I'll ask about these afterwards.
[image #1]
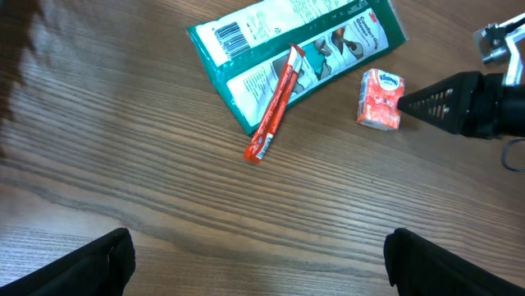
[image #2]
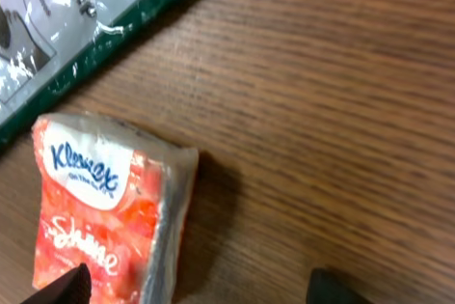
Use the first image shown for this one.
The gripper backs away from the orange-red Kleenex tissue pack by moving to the left.
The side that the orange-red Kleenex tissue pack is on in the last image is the left.
